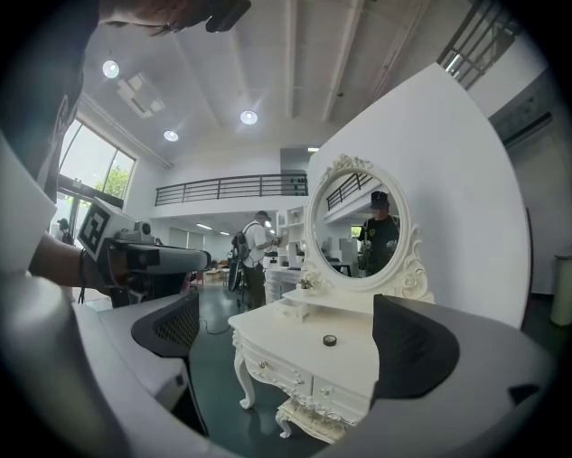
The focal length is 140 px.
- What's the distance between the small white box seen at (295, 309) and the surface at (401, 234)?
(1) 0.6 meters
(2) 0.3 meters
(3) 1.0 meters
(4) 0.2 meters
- 1
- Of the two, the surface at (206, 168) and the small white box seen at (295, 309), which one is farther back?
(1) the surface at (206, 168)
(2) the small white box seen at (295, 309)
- 1
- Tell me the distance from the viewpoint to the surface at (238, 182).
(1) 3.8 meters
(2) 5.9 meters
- 1
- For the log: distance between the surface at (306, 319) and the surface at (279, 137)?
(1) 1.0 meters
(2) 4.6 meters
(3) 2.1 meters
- 2
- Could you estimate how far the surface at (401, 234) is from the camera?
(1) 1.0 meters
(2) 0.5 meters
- 2
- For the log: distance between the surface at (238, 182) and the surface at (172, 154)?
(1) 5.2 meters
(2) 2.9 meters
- 2
